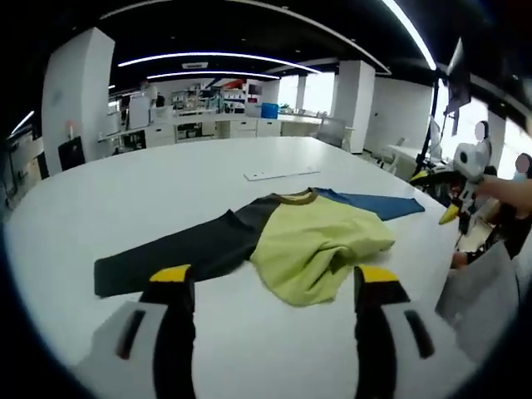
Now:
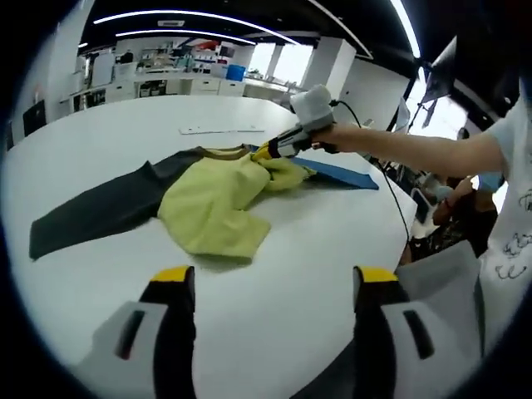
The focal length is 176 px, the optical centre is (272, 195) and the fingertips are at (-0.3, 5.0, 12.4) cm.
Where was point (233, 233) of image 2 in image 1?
[325, 277]
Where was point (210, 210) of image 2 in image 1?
[304, 257]
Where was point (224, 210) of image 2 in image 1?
[316, 256]
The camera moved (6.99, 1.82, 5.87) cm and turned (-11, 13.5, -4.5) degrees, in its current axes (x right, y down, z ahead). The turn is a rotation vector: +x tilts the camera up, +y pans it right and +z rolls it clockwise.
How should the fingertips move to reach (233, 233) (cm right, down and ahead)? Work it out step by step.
Same point in image 1: (325, 277)
Lens distortion: too large to triangulate
Depth by eye ≈ 22.2 cm
Right of the camera ≈ -5.2 cm
Down from the camera ≈ 4.9 cm
Offset = (right, down, depth) − fingertips = (-5.2, 4.9, 22.2) − (-0.3, 5.0, 12.4) = (-4.9, -0.1, 9.8) cm
Is that point where the fingertips would close? no
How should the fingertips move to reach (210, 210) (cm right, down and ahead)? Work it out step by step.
Same point in image 1: (304, 257)
Lens distortion: too large to triangulate
Depth by eye ≈ 23.1 cm
Right of the camera ≈ -8.5 cm
Down from the camera ≈ 2.1 cm
Offset = (right, down, depth) − fingertips = (-8.5, 2.1, 23.1) − (-0.3, 5.0, 12.4) = (-8.2, -2.9, 10.7) cm
Is that point where the fingertips would close? no
